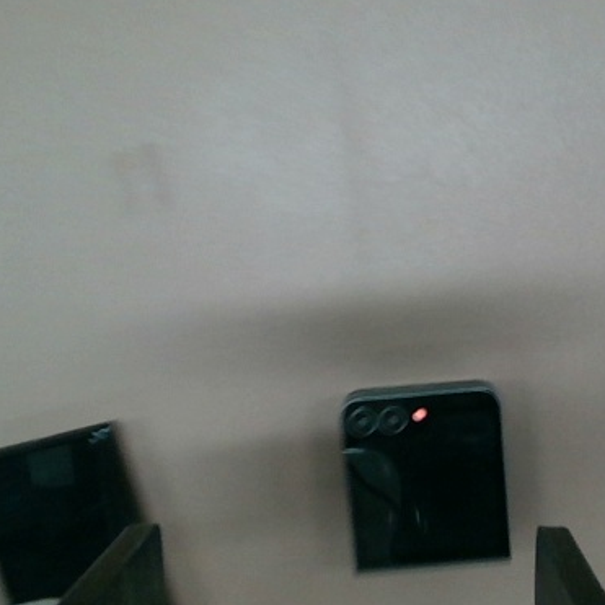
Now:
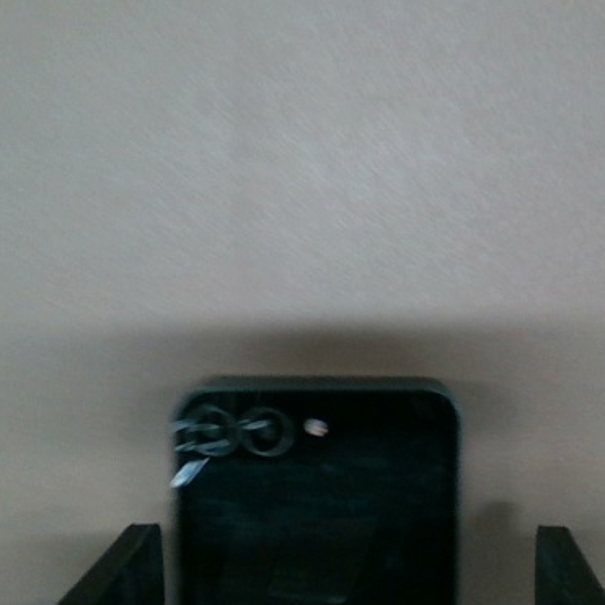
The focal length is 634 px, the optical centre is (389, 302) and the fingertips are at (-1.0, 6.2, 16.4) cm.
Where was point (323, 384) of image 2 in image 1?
[424, 390]
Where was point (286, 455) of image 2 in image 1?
[403, 431]
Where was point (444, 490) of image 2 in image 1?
[495, 445]
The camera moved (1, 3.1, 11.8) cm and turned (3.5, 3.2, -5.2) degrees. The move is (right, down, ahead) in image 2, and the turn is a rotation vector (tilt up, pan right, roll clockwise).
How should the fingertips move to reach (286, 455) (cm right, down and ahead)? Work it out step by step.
Same point in image 1: (403, 431)
Lens distortion: small
Without the rotation = (403, 431) rotated by (-3.5, -3.2, 5.2) degrees = (354, 471)
Shift in x = 354 - 286 = 68 px
Pixels from centre = 354 - 389 = -35 px
Depth = (focal length * move right - pixels from centre * move ahead) / shift = (634 * 1 - (-35) * 11.8) / 68 = (634 - (-413)) / 68 = 1047 / 68 = 15.4 cm
Right of the camera = (x - centre x) * depth / focal length = (286 - 389) * 15.4 / 634 = -2.5 cm
Down from the camera = (y - centre y) * depth / focal length = (455 - 302) * 15.4 / 634 = 3.7 cm
Offset = (right, down, depth) - fingertips = (-2.5, 3.7, 15.4) - (-1.0, 6.2, 16.4) = (-1.5, -2.5, -1.0) cm
Would the fingertips close on that exact spot? no
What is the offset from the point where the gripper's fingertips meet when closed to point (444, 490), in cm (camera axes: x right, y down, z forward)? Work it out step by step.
Same point in image 1: (495, 445)
Lens distortion: small
Without the rotation = (495, 445) rotated by (-3.5, -3.2, 5.2) degrees = (445, 493)
Shift in y = 493 - 490 = 3 px, too small to triangulate
Depth: about 14.9 cm
Right of the camera = (x - centre x) * depth / focal length = (444 - 389) * 14.9 / 634 = 1.3 cm
Down from the camera = (y - centre y) * depth / focal length = (490 - 302) * 14.9 / 634 = 4.4 cm
Offset = (right, down, depth) - fingertips = (1.3, 4.4, 14.9) - (-1.0, 6.2, 16.4) = (2.3, -1.8, -1.5) cm
Would the fingertips close on that exact spot? no
